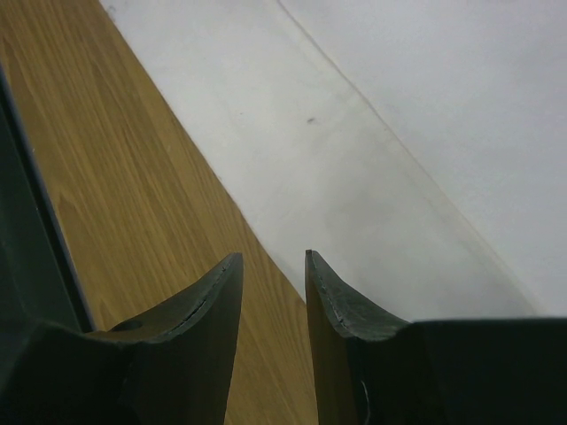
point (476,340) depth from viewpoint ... 3 cm
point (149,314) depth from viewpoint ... 8 cm
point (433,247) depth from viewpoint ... 20 cm
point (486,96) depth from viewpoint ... 19 cm
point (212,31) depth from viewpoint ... 25 cm
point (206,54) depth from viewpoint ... 25 cm
